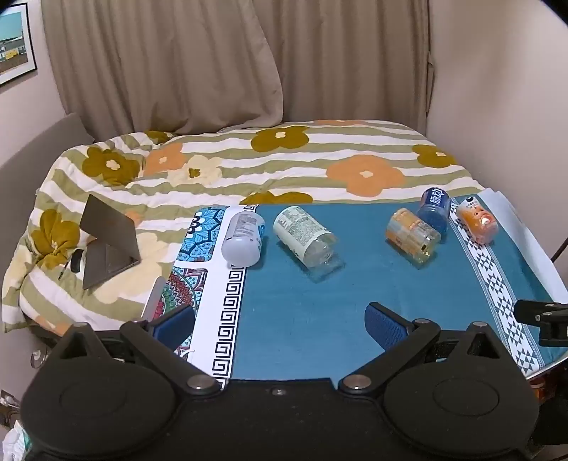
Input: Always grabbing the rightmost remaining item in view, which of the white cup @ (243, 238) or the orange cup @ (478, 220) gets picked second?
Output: the white cup
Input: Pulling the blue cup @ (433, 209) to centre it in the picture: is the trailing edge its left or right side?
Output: right
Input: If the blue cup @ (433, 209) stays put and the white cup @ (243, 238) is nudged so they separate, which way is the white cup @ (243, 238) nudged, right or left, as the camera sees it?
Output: left
